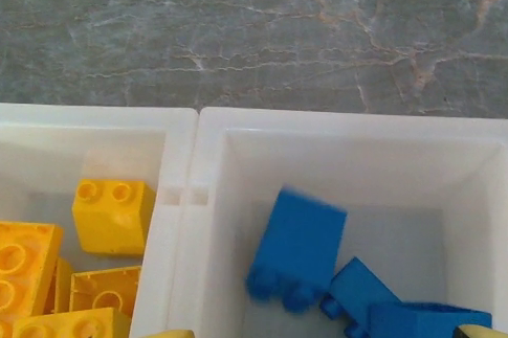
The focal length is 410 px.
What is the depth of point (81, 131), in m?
0.152
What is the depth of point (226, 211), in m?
0.152
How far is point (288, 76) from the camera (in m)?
0.250
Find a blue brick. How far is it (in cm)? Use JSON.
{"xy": [295, 255], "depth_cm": 17.1}
